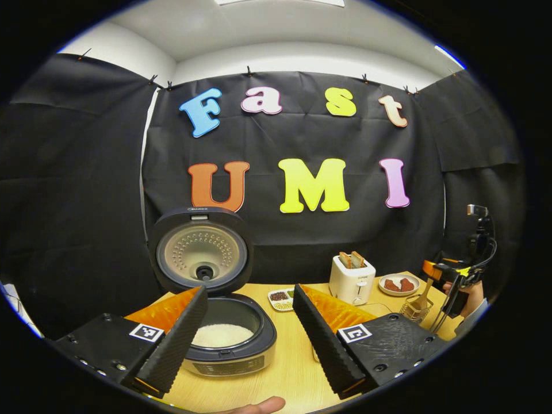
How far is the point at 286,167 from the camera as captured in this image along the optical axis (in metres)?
0.834

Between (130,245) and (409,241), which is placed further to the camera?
(409,241)

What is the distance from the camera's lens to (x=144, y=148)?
2.580 feet

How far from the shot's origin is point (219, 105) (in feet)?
2.792

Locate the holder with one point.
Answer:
(417, 309)

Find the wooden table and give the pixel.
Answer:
(287, 374)

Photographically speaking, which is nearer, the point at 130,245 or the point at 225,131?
the point at 130,245

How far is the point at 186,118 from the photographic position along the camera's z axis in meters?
0.838

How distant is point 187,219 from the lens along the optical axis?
0.297 meters

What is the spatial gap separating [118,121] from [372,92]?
56.65 inches

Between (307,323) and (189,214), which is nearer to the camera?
(307,323)

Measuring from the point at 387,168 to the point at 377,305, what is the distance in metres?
0.725

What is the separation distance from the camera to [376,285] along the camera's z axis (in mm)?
614

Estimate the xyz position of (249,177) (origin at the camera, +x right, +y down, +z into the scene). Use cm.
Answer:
(-12.3, -15.7, 83.8)

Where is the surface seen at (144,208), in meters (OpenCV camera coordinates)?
(-0.702, 0.006, 0.799)

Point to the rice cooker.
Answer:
(230, 345)

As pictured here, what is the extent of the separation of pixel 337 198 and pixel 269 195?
1.046 ft

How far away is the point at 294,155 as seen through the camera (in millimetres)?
845

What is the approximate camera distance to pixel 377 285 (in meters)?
0.614

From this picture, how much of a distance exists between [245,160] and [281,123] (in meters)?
0.285
